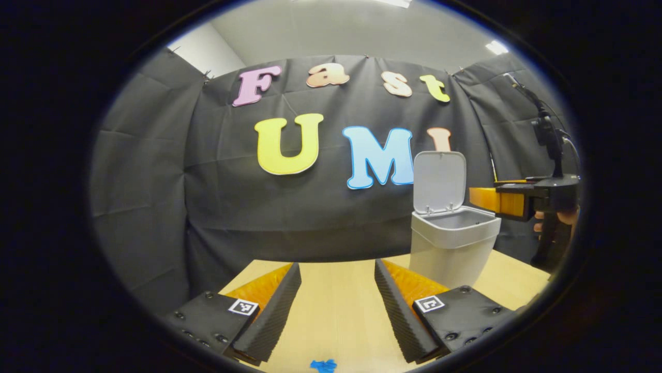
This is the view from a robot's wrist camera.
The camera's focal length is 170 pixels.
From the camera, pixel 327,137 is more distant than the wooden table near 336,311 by 39.2 centimeters.
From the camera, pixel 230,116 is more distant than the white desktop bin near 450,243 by 46.6 centimeters.
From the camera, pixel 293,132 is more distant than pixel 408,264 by 18.5 centimeters.
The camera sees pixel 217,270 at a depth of 72.5 centimeters.
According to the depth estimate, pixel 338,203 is 74.1 centimeters from the camera.
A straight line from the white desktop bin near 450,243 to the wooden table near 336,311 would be 36.6 centimeters long.
